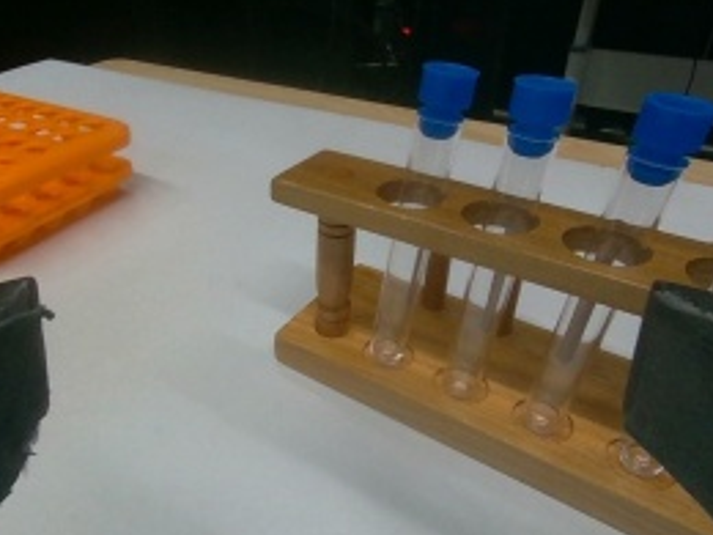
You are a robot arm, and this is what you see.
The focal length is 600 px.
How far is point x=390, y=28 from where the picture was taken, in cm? ~211.2 cm
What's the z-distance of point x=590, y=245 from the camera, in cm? ~18.4 cm
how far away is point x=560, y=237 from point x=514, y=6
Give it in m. ~1.646 m
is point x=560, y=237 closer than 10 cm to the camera No
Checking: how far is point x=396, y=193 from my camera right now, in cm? ~20.9 cm
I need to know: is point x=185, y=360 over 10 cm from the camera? Yes
